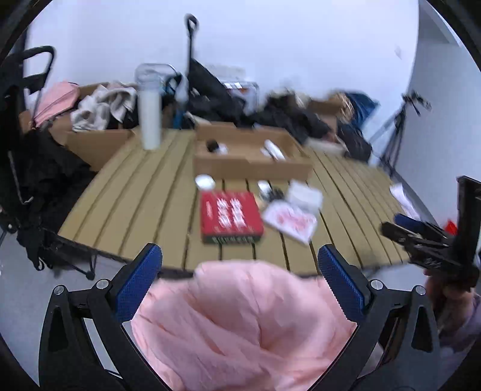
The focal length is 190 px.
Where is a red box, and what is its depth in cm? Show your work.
Location: (229, 215)
Edges: (200, 218), (260, 216)
Apparent size = √((260 − 200)² + (218 − 216)²) = 60 px
Actual size ≈ 10.7 cm
Depth = focal length × actual size ÷ apparent size = 190 × 10.7 ÷ 60 = 33.9 cm
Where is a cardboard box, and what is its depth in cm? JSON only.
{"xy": [244, 162], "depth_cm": 42.3}
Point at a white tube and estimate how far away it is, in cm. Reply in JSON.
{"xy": [149, 98], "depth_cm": 40.6}
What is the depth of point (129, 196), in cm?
35.6
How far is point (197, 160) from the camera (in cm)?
40.3
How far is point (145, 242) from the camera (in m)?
0.284
